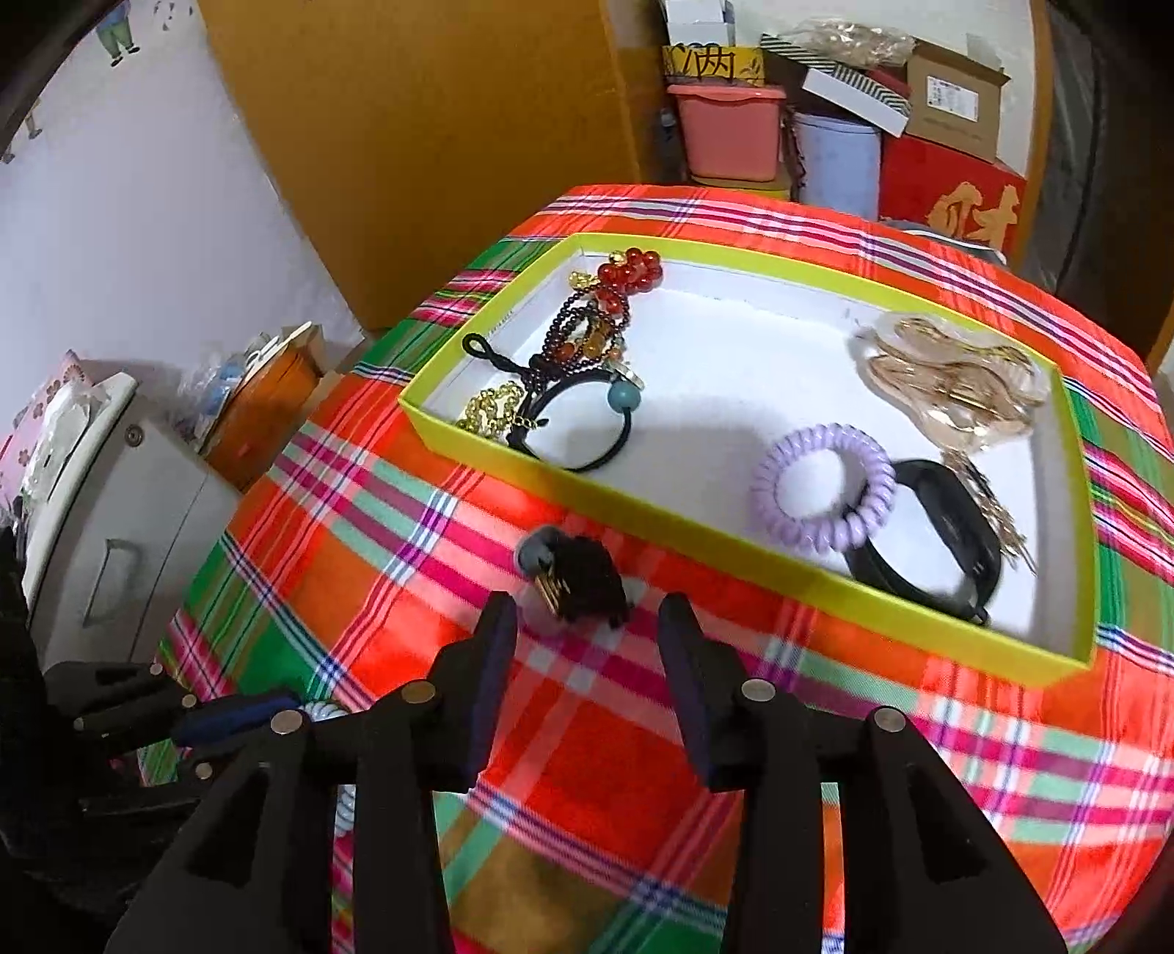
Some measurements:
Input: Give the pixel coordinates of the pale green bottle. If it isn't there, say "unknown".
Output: unknown
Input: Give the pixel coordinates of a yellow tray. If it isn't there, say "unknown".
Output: column 807, row 583
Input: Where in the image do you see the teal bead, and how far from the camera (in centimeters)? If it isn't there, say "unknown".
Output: column 624, row 396, 17.6 cm
